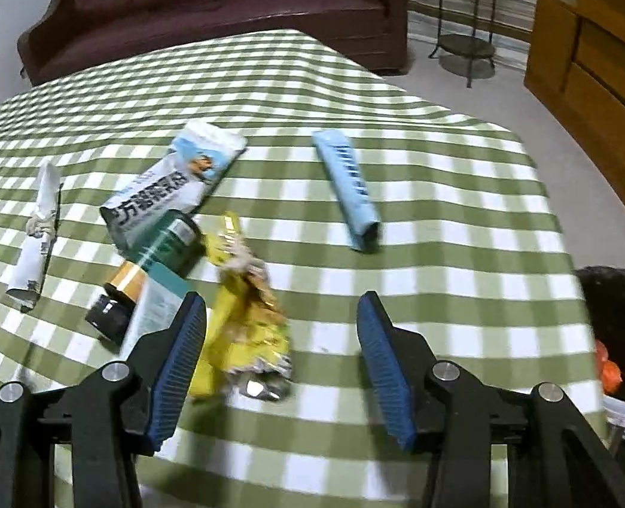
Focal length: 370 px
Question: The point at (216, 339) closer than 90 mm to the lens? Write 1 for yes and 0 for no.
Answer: 0

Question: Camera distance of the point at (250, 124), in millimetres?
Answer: Roughly 255 mm.

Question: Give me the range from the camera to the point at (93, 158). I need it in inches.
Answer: Roughly 9.3 in.

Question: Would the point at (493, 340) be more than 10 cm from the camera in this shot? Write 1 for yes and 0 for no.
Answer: 1

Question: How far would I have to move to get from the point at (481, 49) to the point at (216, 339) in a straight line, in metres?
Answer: Roughly 1.772 m.

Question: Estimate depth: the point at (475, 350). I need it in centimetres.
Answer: Roughly 13.8 cm.

